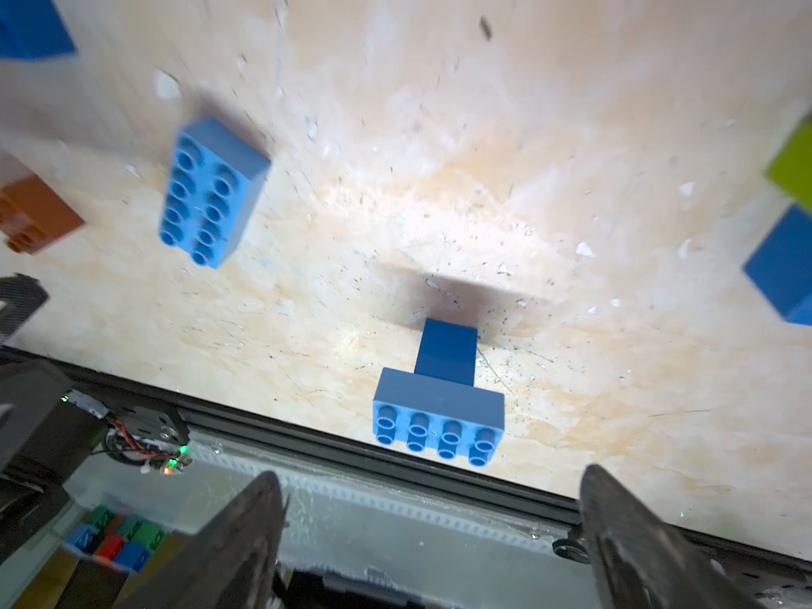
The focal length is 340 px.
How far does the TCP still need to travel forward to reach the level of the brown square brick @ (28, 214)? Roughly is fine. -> Around 5 inches to go.
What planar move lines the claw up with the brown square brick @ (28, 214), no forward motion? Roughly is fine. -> Shift 9 inches to the left and 2 inches up.
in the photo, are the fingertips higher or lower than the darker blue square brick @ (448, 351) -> In the photo, the fingertips appear lower than the darker blue square brick @ (448, 351).
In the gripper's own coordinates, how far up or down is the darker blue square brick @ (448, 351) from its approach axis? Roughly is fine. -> In the gripper's frame, the vertical correction needed to align with the darker blue square brick @ (448, 351) is 1 inch down.
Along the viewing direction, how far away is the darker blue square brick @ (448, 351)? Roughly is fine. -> The darker blue square brick @ (448, 351) sits about 8 inches away.
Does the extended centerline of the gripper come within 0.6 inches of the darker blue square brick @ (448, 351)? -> No
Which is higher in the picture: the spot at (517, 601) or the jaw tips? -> The jaw tips are higher in the picture.
